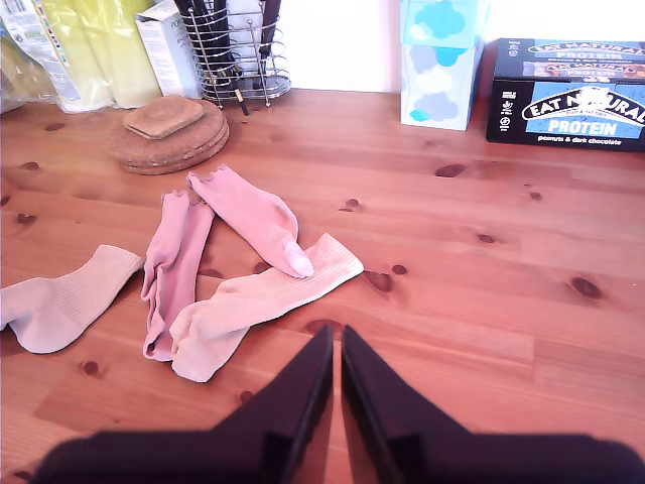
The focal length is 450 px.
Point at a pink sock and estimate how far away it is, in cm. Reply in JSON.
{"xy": [171, 291], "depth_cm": 47.5}
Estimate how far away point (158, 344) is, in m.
0.41
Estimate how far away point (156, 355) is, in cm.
40.6
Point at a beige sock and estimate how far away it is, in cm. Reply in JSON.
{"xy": [209, 330], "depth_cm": 41.3}
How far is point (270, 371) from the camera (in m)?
0.40
